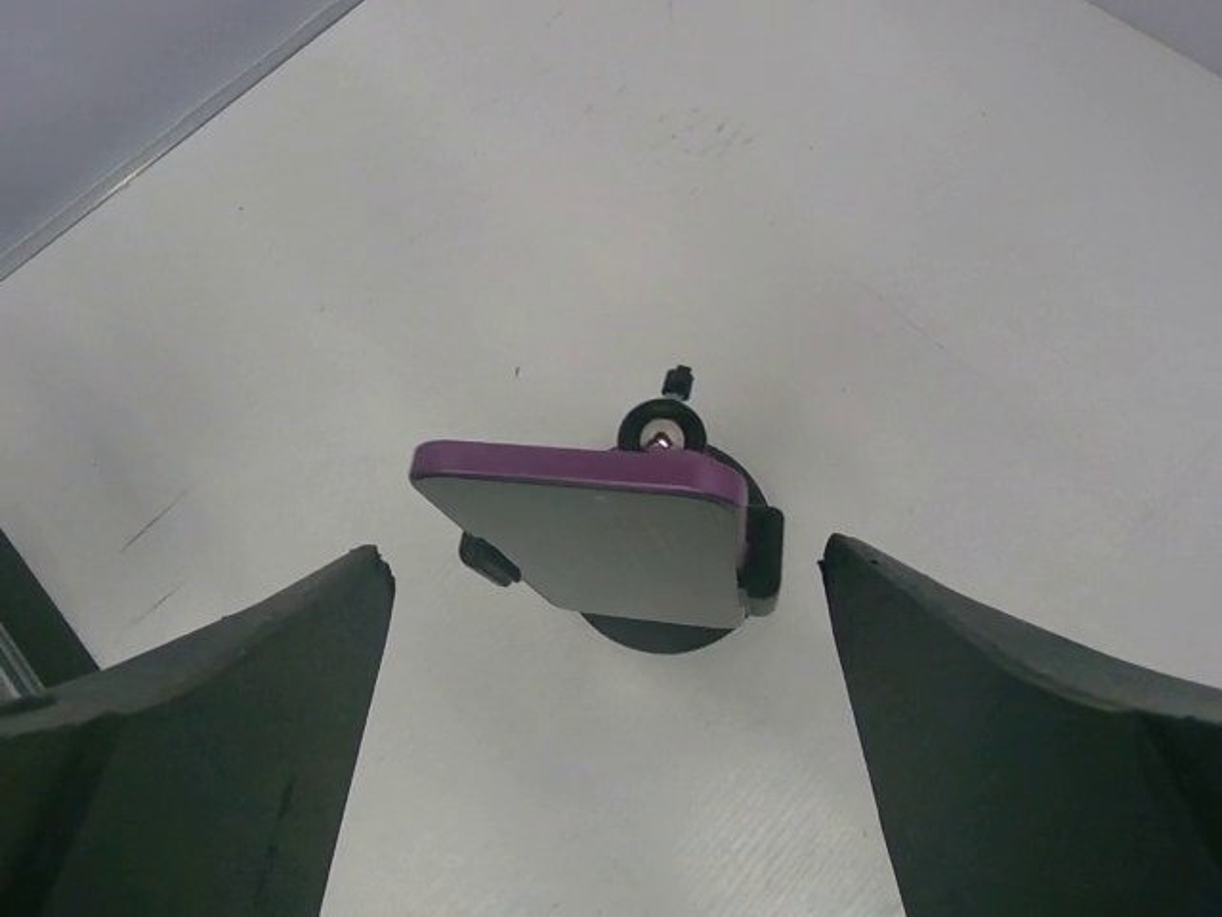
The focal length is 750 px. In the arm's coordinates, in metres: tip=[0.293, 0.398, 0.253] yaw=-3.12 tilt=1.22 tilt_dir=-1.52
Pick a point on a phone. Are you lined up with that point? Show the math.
Phone: pixel (608, 541)
Going straight down, the gripper lands at: (647, 657)
Gap right in the image: about -0.004 m
Gap up in the image: about 0.015 m
Image right, in the arm's axes = (cos(yaw), sin(yaw)) = (cos(-3.12), sin(-3.12)) = (-1.000, -0.022)
Image up, in the arm's axes = (-sin(yaw), cos(yaw)) = (0.022, -1.000)
Move = gap right * image right + gap up * image up = -0.004 * (-1.000, -0.022) + 0.015 * (0.022, -1.000) = (0.004, -0.015) m
New position = tip + move = (0.293, 0.398) + (0.004, -0.015) = (0.297, 0.383) m
Length of the move = sqrt(0.004^2 + (-0.015)^2) = 0.016 m
Lined up (within 0.02 m)? 0.016 < 0.02, so yes
